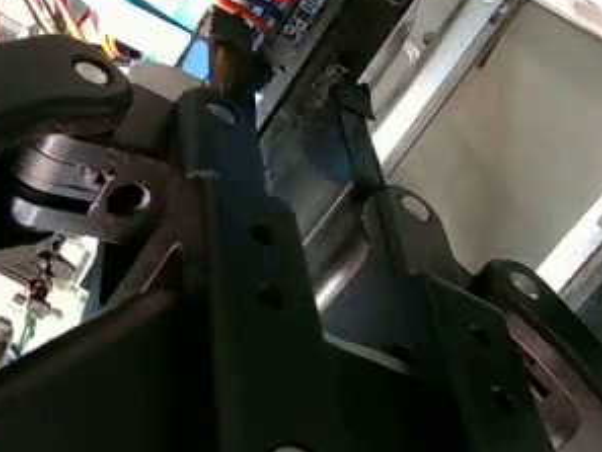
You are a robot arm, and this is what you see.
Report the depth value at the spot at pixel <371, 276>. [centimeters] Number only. 11.4
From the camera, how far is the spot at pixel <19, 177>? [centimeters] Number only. 10.1
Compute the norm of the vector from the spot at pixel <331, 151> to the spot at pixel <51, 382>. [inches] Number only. 3.1
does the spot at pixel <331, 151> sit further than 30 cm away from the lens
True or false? False
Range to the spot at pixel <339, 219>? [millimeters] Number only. 129
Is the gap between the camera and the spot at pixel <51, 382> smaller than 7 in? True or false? True
